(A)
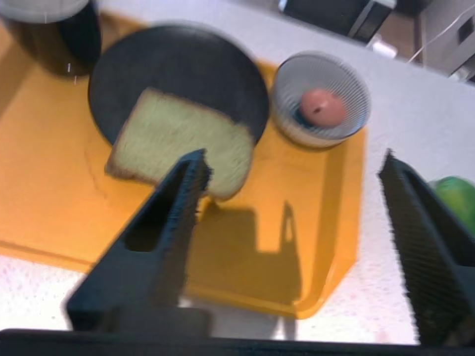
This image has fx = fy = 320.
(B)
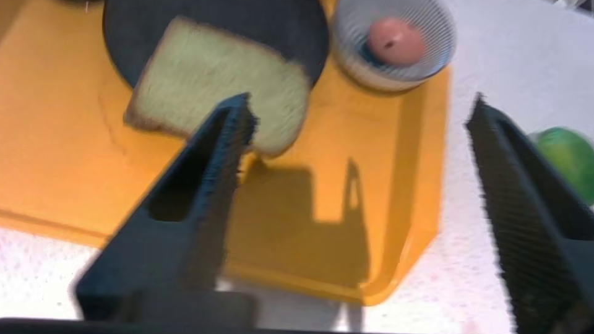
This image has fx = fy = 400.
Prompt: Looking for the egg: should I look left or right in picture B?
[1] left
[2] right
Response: [2]

